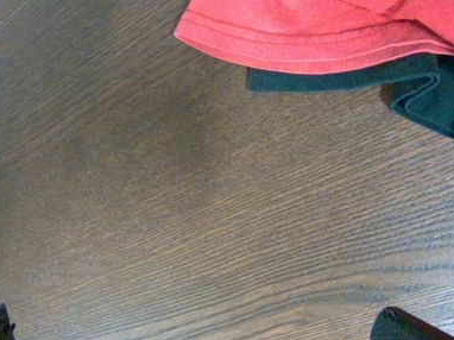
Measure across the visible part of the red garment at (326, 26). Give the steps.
True size ≈ 13.9 cm
Endpoints: (187, 9), (447, 41)
Size in pixels = √((447 - 187)² + (41 - 9)²) = 262 px
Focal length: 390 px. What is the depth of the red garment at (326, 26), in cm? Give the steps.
Depth = focal length · true size / size in pixels = 390 · 13.9 / 262 = 20.7 cm
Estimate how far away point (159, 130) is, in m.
0.251
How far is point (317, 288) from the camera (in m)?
0.218
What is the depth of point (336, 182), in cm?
21.2
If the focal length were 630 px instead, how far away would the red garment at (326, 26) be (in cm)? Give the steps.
Depth = focal length · true size / size in pixels = 630 · 13.9 / 262 = 33.4 cm
